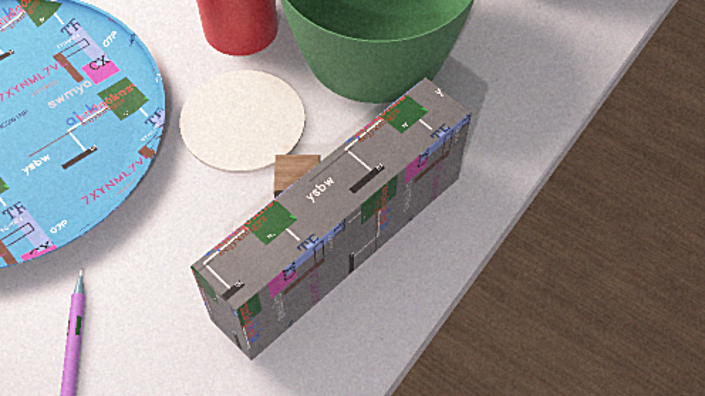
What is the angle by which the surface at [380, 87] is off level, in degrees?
76 deg.

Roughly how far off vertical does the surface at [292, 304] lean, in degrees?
0 deg.

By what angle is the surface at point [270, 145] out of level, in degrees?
0 deg.

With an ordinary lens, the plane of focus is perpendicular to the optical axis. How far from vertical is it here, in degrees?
58 deg.

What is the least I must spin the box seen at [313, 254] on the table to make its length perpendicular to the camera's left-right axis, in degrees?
46 deg.

